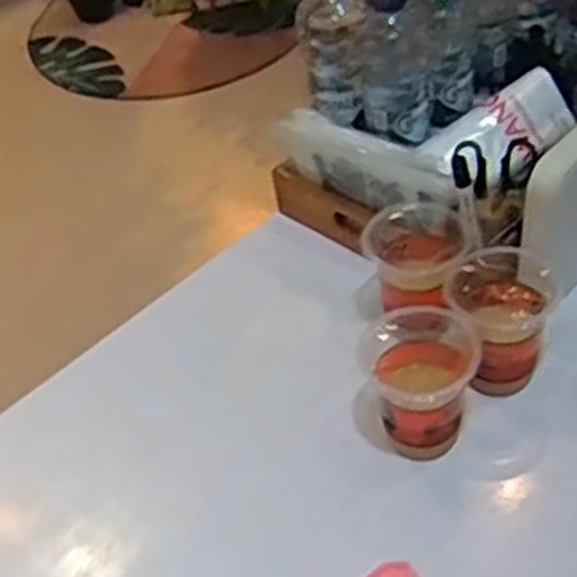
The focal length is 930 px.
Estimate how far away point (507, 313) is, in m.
0.71
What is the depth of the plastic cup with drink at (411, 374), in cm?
72.9
